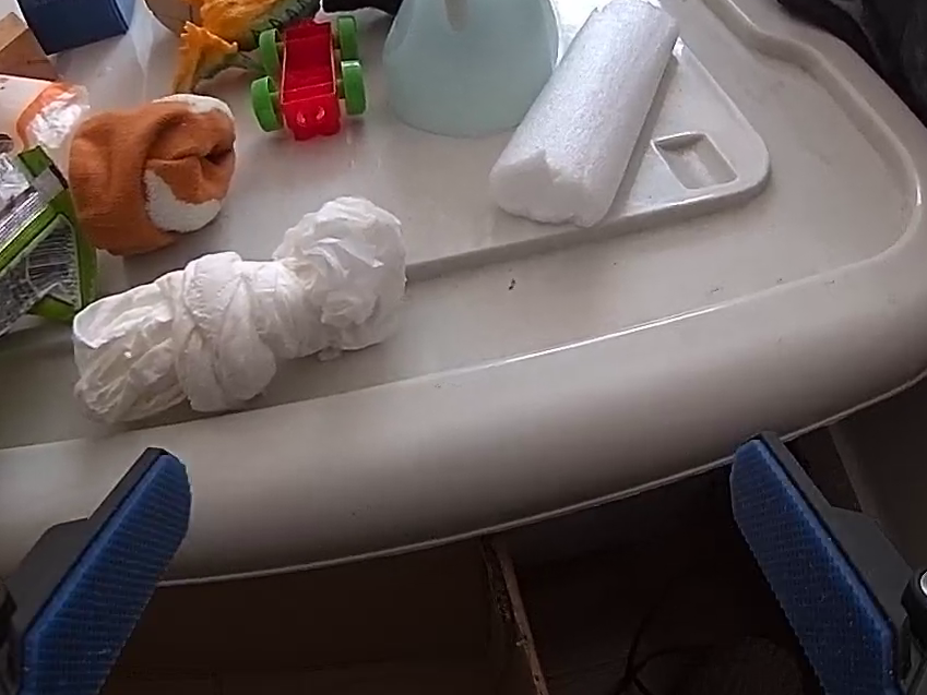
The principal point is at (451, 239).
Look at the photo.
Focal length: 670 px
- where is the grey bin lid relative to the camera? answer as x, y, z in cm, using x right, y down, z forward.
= (10.6, 0.9, 16.9)
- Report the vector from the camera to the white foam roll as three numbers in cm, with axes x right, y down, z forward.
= (3.9, -4.8, 20.4)
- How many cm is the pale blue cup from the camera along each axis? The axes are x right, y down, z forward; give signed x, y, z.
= (0.1, -7.1, 22.1)
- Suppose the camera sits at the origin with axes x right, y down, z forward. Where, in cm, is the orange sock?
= (-8.3, -2.5, 17.2)
